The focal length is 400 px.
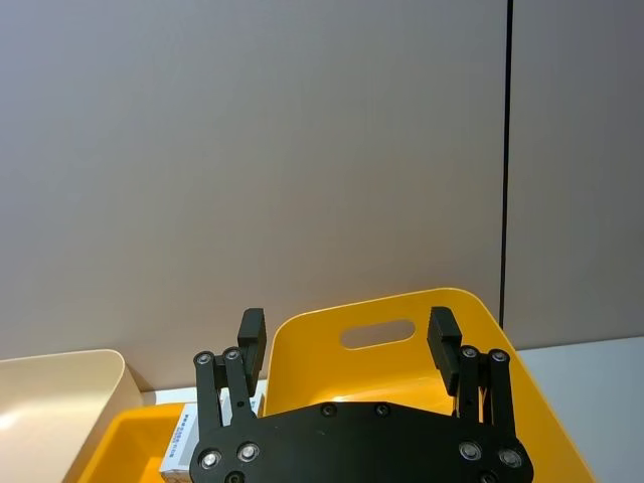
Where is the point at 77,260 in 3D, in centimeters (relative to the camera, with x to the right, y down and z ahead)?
(-26.1, 2.0, 41.6)

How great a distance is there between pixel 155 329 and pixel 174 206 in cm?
17.0

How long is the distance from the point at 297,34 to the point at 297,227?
0.167 m

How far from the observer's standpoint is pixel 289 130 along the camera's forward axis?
1.092 ft

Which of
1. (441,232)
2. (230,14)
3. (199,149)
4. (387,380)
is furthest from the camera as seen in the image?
(387,380)

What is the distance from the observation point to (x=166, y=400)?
1.621 feet

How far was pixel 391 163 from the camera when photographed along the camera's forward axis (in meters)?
0.345

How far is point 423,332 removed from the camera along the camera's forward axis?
1.355ft

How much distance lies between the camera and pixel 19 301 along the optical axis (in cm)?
44.9

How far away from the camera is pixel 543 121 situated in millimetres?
319

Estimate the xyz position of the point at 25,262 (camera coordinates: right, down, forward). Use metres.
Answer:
(-0.320, 0.022, 0.420)

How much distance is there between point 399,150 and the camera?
1.108 ft

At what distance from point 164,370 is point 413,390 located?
1.007 feet

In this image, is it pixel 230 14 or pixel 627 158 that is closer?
pixel 230 14

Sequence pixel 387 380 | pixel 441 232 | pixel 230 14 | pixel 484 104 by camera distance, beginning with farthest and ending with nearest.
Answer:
pixel 387 380 → pixel 441 232 → pixel 484 104 → pixel 230 14

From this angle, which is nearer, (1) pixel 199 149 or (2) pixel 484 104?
(2) pixel 484 104

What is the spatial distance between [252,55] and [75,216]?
9.42 inches

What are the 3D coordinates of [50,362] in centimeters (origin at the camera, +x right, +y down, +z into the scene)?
(-33.9, 15.1, 48.6)

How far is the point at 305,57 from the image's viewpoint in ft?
0.991

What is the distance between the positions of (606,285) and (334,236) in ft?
0.937

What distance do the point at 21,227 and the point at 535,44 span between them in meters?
0.494

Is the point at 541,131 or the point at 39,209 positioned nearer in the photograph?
the point at 541,131

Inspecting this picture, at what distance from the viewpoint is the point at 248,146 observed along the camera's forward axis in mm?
342
